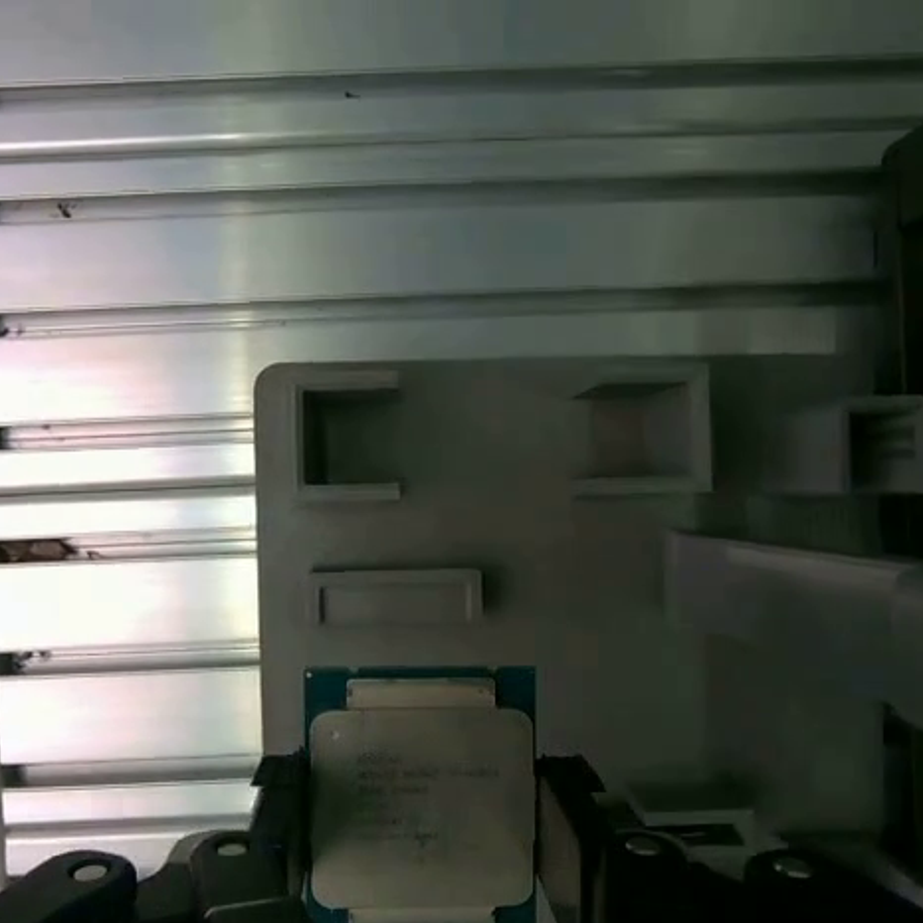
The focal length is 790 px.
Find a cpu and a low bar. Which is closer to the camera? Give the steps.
Cpu: at (414, 805), depth ≈ 14.3 cm
Low bar: at (399, 595), depth ≈ 25.7 cm
Compare the depths: 14.3 < 25.7
Closer: cpu
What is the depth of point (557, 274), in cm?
27.6
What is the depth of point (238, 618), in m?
0.274
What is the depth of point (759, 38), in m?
0.275
